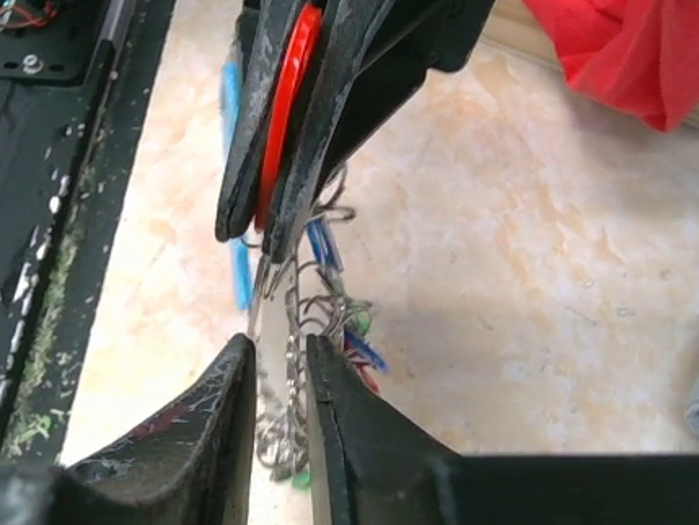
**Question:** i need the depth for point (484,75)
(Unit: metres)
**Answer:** Around 0.460 meters.

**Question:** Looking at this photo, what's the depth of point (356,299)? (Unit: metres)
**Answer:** That's 0.380 meters.

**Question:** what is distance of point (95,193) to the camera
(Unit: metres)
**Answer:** It's 0.416 meters away.

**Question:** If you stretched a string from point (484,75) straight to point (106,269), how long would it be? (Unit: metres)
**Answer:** Around 0.291 meters, point to point.

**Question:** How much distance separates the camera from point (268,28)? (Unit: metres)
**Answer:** The camera is 0.112 meters from point (268,28).

